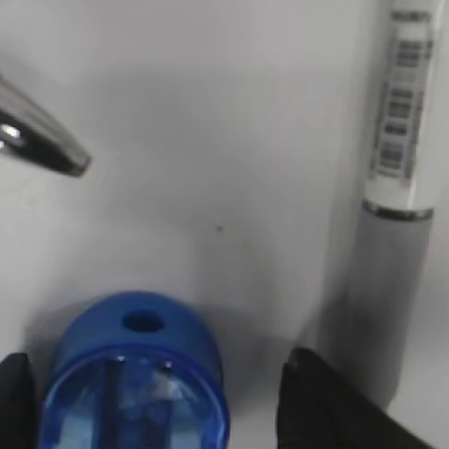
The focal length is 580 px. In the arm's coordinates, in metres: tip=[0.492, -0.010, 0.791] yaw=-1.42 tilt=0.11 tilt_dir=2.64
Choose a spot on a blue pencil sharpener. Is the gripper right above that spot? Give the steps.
Blue pencil sharpener: pixel (133, 397)
Where the gripper would land: (154, 367)
Error right in the picture ≈ -0.003 m
Error up in the picture ≈ 0.006 m (measured parallel to the ground, though from here the point appears below the landing spot)
Picture right, in the arm's axes = (cos(yaw), sin(yaw)) = (cos(-1.42), sin(-1.42)) = (0.150, -0.989)
Picture up, in the arm's axes = (-sin(yaw), cos(yaw)) = (0.989, 0.150)
Move = error right * picture right + error up * picture up = -0.003 * (0.150, -0.989) + 0.006 * (0.989, 0.150) = (0.005, 0.004) m
New position = tip + move = (0.492, -0.010) + (0.005, 0.004) = (0.497, -0.006) m
Length of the move = sqrt(0.005^2 + 0.004^2) = 0.006 m
Lined up (within 0.02 m)? 0.006 < 0.02, so yes
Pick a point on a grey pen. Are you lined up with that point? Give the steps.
Grey pen: pixel (394, 222)
Where the gripper would land: (154, 367)
Error right in the picture ≈ 0.040 m
Error up in the picture ≈ 0.037 m
Picture right, in the arm's axes = (cos(yaw), sin(yaw)) = (cos(-1.42), sin(-1.42)) = (0.150, -0.989)
Picture up, in the arm's axes = (-sin(yaw), cos(yaw)) = (0.989, 0.150)
Move = error right * picture right + error up * picture up = 0.040 * (0.150, -0.989) + 0.037 * (0.989, 0.150) = (0.043, -0.034) m
New position = tip + move = (0.492, -0.010) + (0.043, -0.034) = (0.535, -0.044) m
Length of the move = sqrt(0.043^2 + (-0.034)^2) = 0.055 m
Lined up (within 0.02 m)? 0.055 >= 0.02, so no
